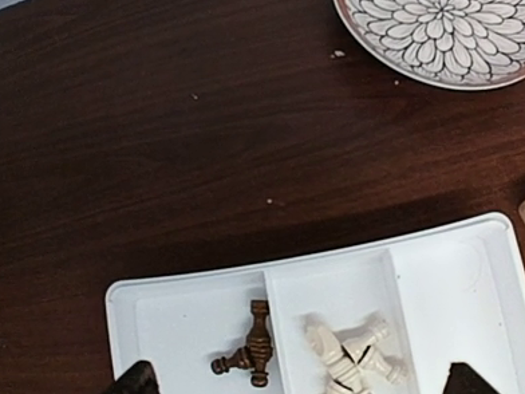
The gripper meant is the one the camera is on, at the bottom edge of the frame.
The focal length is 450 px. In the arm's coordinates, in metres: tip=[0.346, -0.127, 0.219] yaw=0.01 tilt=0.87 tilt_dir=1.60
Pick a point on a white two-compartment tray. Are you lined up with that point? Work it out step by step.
White two-compartment tray: at (460, 288)
Where the gripper would land if lowered vertically: (310, 369)
Gap right in the picture ≈ 0.106 m
Gap up in the picture ≈ 0.051 m
Picture right, in the arm's axes = (cos(yaw), sin(yaw)) = (cos(0.01), sin(0.01)) = (1.000, 0.010)
Picture up, in the arm's axes = (-sin(yaw), cos(yaw)) = (-0.010, 1.000)
Move = gap right × picture right + gap up × picture up = 0.106 × (1.000, 0.010) + 0.051 × (-0.010, 1.000) = (0.105, 0.052) m
Goal = tip + move = (0.346, -0.127) + (0.105, 0.052) = (0.451, -0.075) m
Distance to move = √(0.105² + 0.052²) = 0.117 m
Lined up (within 0.02 m)? 0.117 ≥ 0.02, so no
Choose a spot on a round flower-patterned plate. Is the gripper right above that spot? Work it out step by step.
Round flower-patterned plate: at (441, 4)
Where the gripper would land if lowered vertically: (310, 369)
Gap right in the picture ≈ 0.124 m
Gap up in the picture ≈ 0.303 m
Picture right, in the arm's axes = (cos(yaw), sin(yaw)) = (cos(0.01), sin(0.01)) = (1.000, 0.010)
Picture up, in the arm's axes = (-sin(yaw), cos(yaw)) = (-0.010, 1.000)
Move = gap right × picture right + gap up × picture up = 0.124 × (1.000, 0.010) + 0.303 × (-0.010, 1.000) = (0.121, 0.304) m
Goal = tip + move = (0.346, -0.127) + (0.121, 0.304) = (0.467, 0.177) m
Distance to move = √(0.121² + 0.304²) = 0.327 m
Lined up (within 0.02 m)? 0.327 ≥ 0.02, so no
